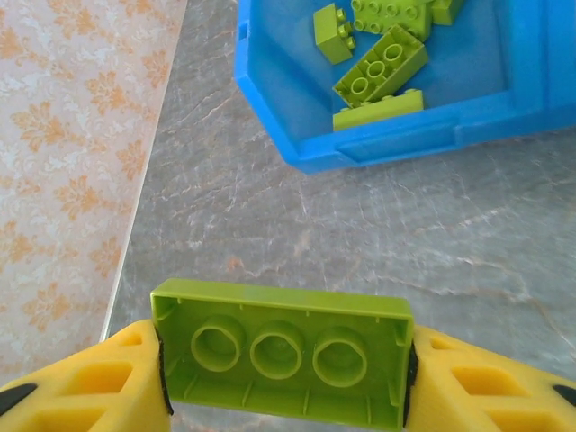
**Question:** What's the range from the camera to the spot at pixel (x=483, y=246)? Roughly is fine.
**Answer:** 9 inches.

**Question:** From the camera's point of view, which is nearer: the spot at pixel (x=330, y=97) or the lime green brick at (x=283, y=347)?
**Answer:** The lime green brick at (x=283, y=347).

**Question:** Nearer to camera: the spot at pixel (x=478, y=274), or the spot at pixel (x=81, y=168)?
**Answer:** The spot at pixel (x=478, y=274).

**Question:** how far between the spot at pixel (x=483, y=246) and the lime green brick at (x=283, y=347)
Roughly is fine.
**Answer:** 7 inches.

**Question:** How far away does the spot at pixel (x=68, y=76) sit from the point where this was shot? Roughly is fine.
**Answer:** 17 inches.

